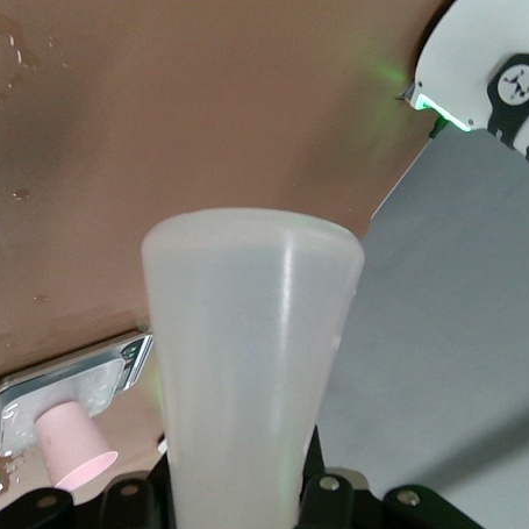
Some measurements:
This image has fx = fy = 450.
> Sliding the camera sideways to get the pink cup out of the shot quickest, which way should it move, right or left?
right
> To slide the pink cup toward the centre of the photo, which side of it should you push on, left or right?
left
